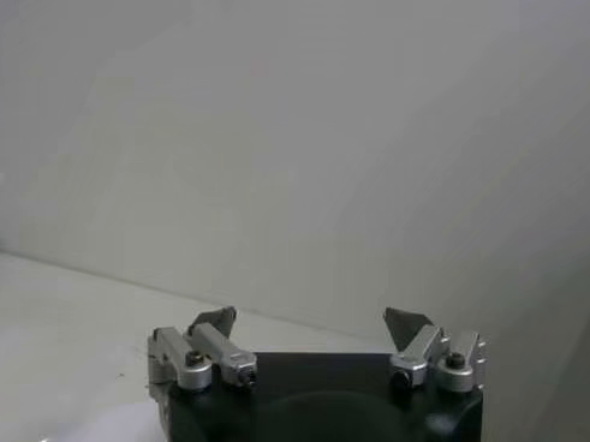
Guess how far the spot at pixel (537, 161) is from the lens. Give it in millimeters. 506
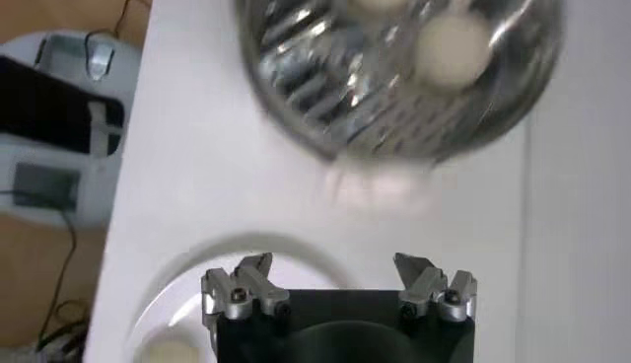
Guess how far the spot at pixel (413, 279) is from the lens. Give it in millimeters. 186
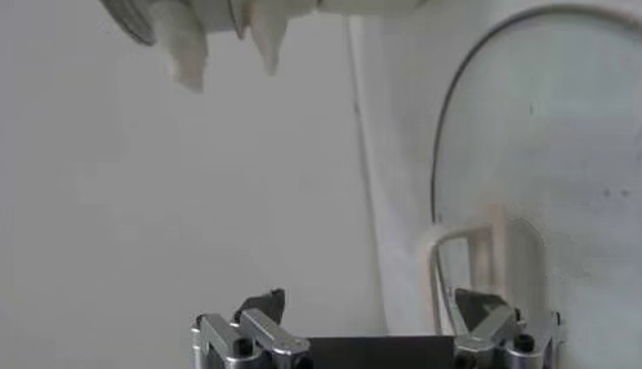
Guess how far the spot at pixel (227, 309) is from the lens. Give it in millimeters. 640
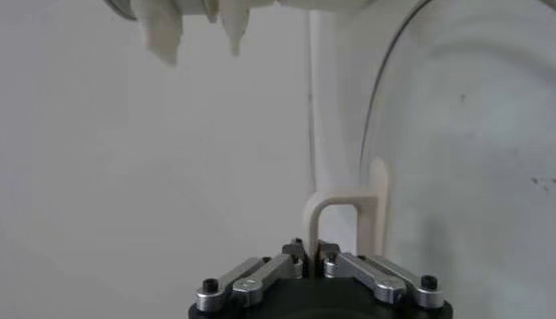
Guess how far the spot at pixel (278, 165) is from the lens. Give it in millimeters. 605
